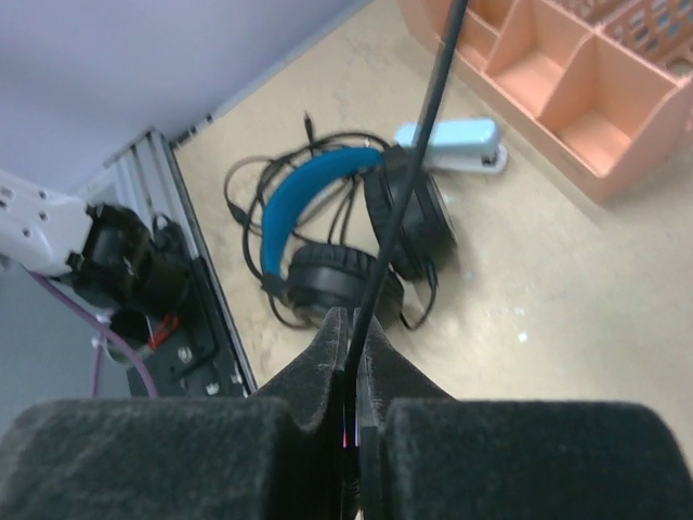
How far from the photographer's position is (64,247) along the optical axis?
1.286 feet

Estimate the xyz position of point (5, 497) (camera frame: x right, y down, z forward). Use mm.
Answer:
(-22, 15, 30)

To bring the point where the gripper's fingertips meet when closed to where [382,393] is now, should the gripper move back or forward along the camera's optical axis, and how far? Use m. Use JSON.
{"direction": "back", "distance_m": 0.070}

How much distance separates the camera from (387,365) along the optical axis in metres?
0.095

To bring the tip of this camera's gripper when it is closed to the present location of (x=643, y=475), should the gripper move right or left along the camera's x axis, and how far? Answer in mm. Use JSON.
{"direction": "right", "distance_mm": 18}

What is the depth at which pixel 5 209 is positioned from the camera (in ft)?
1.179

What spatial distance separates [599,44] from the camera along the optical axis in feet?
1.176

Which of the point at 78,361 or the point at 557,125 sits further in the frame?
the point at 78,361

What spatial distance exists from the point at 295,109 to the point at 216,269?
22.6 centimetres

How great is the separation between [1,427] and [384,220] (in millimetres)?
558

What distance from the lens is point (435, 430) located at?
1.27 inches

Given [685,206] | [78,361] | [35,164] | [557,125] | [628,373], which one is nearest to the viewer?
[628,373]

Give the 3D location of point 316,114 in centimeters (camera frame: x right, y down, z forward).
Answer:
(-3.6, -17.9, 58.3)

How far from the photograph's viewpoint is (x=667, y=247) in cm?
35.5

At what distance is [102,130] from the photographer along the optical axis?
681 mm

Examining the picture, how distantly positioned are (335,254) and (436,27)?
0.285 meters

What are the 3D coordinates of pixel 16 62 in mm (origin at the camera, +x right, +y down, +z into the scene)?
(-398, -239, 574)

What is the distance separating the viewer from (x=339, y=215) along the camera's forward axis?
0.498 meters

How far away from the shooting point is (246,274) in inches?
20.65

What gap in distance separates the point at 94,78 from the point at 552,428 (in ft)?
2.393

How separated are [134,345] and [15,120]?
0.358 meters

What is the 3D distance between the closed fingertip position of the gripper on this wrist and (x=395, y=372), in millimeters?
59

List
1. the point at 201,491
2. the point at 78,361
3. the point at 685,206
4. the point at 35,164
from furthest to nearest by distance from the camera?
the point at 35,164, the point at 78,361, the point at 685,206, the point at 201,491

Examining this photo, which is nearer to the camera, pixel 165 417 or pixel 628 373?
pixel 165 417

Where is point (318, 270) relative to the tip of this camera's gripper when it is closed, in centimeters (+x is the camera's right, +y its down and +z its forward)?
(-2.3, -1.0, 21.2)

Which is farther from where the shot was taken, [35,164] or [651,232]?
[35,164]

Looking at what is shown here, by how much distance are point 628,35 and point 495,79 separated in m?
0.115
